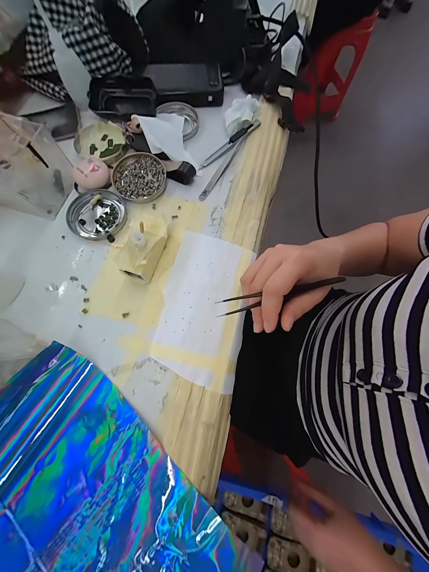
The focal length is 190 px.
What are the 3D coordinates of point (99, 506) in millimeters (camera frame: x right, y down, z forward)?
(-113, 218, 184)

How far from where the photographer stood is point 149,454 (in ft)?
0.63

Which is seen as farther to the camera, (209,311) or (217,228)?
(217,228)

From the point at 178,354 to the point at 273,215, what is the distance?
1.06 meters

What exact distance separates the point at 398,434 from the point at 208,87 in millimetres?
522

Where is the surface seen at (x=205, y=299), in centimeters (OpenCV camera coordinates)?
(-1.2, 1.7, 24.3)

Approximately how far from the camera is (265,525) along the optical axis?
15.52 inches

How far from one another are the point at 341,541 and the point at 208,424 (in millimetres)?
299

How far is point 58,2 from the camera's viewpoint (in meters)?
0.28

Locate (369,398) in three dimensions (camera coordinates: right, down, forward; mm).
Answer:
(155, 112, 187)

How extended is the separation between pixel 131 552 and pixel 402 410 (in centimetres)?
27.5

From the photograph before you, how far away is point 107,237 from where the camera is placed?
10.16 inches

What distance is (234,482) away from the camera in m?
0.38

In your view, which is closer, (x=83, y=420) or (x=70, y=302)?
(x=83, y=420)

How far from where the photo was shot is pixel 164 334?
0.23 metres

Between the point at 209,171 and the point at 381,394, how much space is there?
0.35 meters

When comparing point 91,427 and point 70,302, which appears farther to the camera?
point 70,302

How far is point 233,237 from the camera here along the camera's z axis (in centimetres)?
26.9

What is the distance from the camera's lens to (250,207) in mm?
284

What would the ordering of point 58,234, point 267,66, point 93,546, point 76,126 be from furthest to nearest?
1. point 267,66
2. point 76,126
3. point 58,234
4. point 93,546

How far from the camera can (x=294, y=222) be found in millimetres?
1080

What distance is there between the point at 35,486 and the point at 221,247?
32.4 centimetres

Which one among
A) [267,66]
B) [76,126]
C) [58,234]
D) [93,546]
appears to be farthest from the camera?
[267,66]
